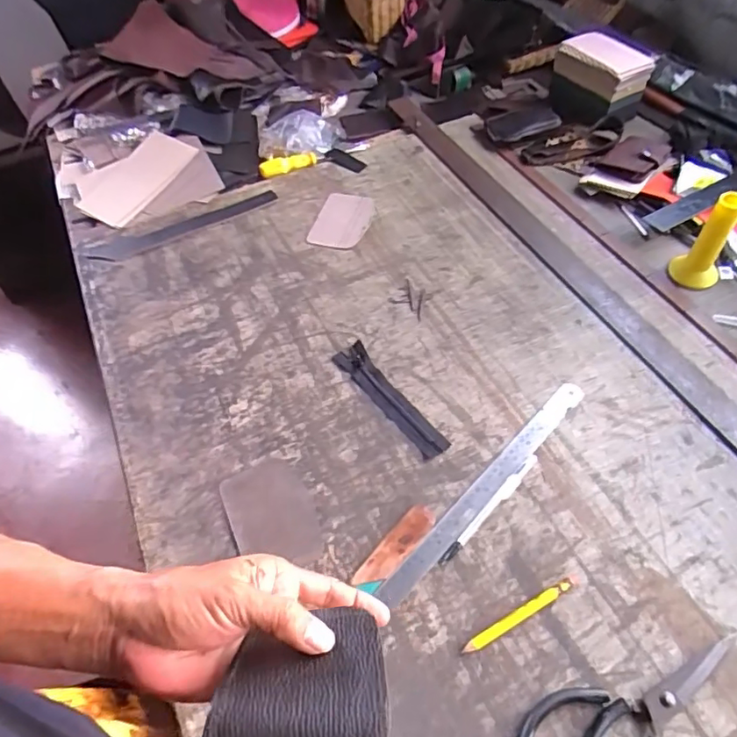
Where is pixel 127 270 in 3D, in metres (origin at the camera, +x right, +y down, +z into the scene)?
(-0.365, -0.148, 0.834)

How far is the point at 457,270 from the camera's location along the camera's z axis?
0.804 metres

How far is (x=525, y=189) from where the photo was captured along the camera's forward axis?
3.000 ft

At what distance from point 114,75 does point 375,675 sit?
4.204ft

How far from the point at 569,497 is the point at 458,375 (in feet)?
0.625

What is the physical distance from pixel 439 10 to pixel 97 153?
0.832 meters

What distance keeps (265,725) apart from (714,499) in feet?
1.690

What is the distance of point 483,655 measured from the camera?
19.39 inches

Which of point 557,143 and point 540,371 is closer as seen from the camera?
point 540,371

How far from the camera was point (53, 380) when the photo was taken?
1.888m

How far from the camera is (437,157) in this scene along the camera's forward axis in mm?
994

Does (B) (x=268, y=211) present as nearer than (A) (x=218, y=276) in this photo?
No

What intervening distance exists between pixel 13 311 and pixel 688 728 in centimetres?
220.8

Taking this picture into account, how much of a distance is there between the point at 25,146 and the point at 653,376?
6.325 ft

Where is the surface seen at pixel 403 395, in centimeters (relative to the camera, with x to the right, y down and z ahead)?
(4.2, 3.3, 67.0)

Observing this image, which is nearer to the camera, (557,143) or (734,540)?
(734,540)

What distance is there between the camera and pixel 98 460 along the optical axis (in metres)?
1.653

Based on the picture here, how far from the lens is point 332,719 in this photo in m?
0.258

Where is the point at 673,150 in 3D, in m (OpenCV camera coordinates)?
(0.500, -0.357, 0.902)

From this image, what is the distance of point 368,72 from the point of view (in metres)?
1.226

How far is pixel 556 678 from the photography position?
0.479 meters

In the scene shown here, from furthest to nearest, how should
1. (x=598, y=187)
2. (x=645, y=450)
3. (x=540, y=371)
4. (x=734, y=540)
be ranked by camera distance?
(x=598, y=187) > (x=540, y=371) > (x=645, y=450) > (x=734, y=540)

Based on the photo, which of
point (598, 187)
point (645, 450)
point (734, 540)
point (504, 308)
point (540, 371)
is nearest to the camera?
point (734, 540)
